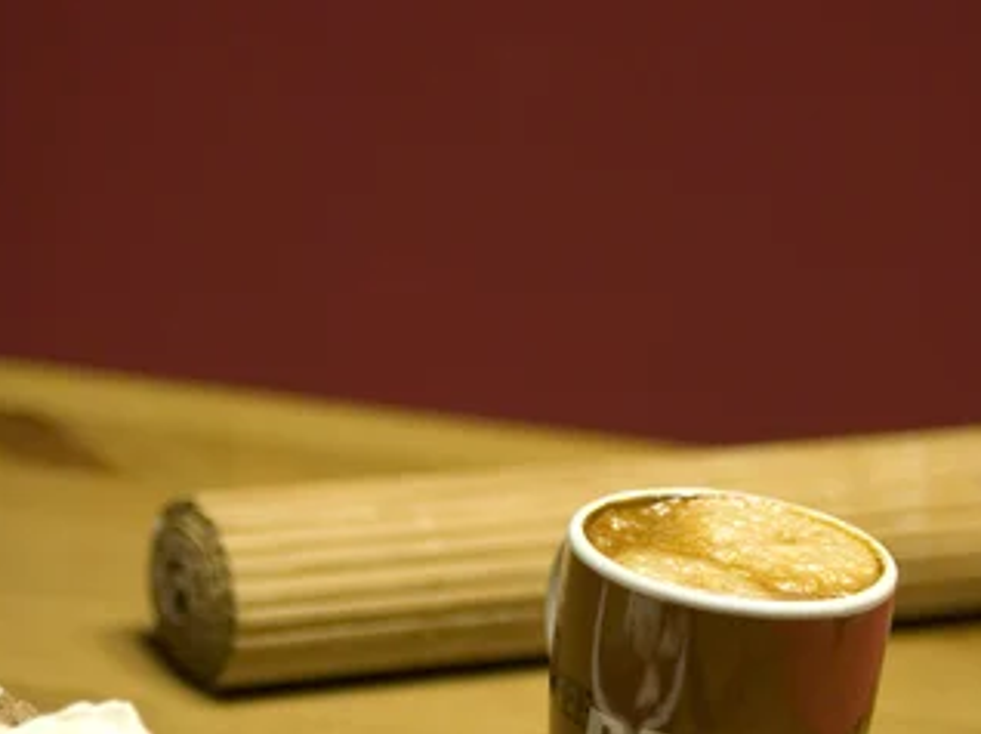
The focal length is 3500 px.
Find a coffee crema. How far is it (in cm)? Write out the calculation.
Position in the image: (735, 547)
Edges: (587, 525), (883, 565)
Apparent span = √((883 − 587)² + (565 − 525)²) = 299 px
Real span ≈ 5.8 cm
Distance from the camera = focal length × real span / apparent span = 3500 × 5.8 / 299 = 67.9 cm
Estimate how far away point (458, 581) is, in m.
0.847
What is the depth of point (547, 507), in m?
0.869
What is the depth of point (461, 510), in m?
0.860
